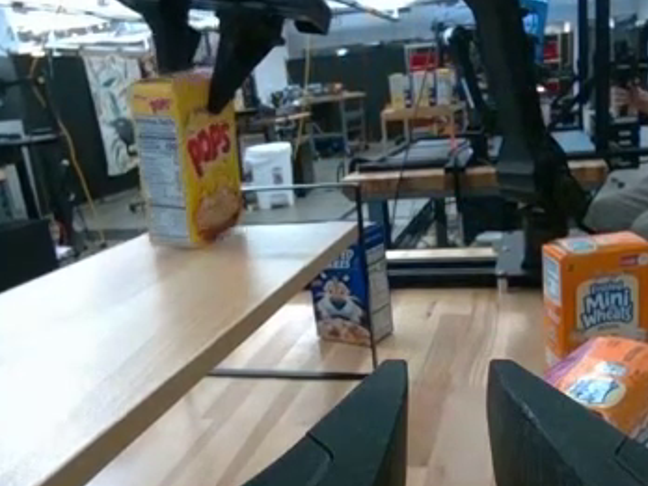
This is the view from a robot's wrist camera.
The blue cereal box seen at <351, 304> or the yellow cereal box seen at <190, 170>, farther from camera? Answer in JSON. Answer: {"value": "blue cereal box"}
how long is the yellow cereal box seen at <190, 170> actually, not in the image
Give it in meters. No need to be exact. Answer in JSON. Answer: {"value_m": 0.13}
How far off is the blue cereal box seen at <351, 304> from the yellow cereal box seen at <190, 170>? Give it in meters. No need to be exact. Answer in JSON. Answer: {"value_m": 0.22}
